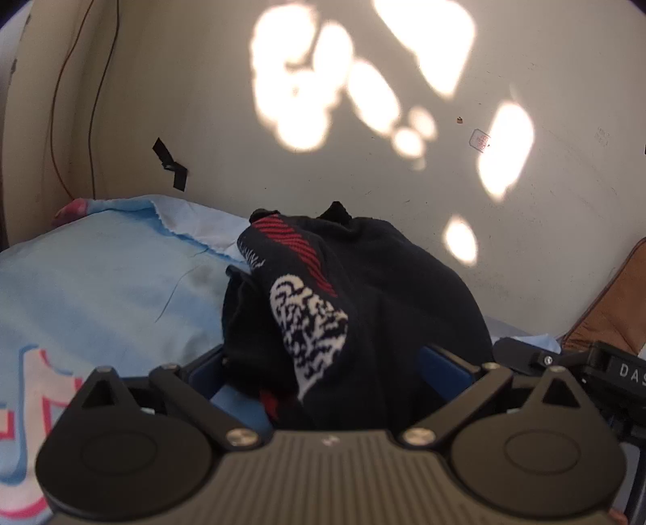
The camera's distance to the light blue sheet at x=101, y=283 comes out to 179 mm.
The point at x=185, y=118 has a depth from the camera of 302 mm.
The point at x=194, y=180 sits 341 mm from the camera.
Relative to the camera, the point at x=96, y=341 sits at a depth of 142 mm.
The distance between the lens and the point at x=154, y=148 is 319 mm.
